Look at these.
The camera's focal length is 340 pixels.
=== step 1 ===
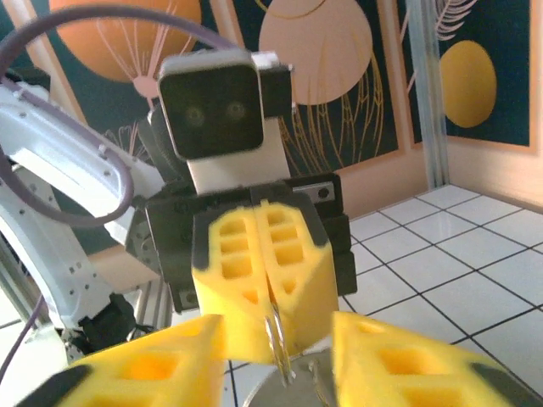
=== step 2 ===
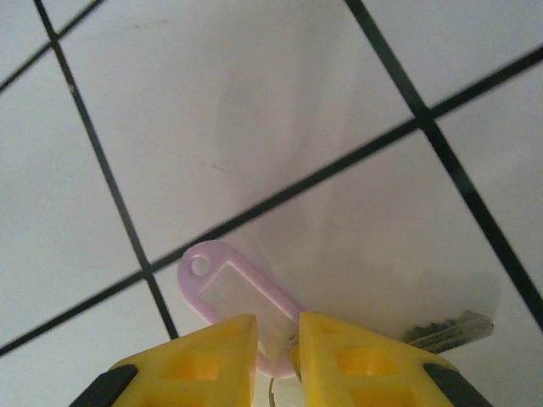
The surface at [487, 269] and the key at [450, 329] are 18 millimetres apart.
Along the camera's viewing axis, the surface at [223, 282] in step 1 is 111 millimetres out.
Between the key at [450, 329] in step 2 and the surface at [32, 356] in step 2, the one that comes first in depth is the key at [450, 329] in step 2.
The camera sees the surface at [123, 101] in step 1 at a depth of 669 millimetres.
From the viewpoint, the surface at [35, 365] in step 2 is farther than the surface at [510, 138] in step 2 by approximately 50 millimetres.
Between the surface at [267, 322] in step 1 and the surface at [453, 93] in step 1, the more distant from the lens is the surface at [453, 93] in step 1.
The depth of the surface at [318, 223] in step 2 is 98 millimetres.
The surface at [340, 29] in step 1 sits 723 millimetres from the camera.
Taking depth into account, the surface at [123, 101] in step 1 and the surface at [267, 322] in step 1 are 689 millimetres apart.
